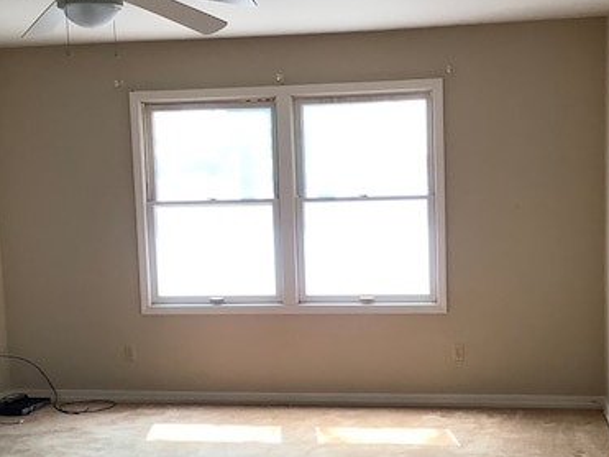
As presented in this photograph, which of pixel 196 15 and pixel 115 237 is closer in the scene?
pixel 196 15

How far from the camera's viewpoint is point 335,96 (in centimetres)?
578

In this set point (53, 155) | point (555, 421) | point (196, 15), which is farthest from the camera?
point (53, 155)

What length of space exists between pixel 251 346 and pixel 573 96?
104 inches

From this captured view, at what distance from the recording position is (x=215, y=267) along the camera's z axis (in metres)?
6.07

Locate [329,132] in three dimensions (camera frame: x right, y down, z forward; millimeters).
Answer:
(165, -633, 5852)

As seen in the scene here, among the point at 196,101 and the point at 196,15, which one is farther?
the point at 196,101

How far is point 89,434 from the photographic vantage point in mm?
5316

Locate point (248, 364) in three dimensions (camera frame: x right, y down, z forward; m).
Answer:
(-0.38, 0.93, 5.98)

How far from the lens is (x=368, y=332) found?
580cm

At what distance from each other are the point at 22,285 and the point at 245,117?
200 centimetres

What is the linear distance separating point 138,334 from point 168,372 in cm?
33

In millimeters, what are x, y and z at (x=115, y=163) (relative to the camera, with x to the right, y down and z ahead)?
(-1288, -439, 6085)

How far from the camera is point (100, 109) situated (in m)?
6.08

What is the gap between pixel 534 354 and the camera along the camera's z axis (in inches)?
220

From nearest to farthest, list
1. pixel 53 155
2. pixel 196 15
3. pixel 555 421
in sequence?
pixel 196 15 → pixel 555 421 → pixel 53 155

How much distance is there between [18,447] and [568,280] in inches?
138

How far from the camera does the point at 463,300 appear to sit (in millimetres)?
5662

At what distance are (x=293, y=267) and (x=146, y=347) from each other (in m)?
1.19

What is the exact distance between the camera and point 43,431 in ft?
17.9

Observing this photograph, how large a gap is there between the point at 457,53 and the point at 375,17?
683 mm

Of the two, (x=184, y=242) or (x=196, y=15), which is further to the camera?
(x=184, y=242)

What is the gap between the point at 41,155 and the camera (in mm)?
6187
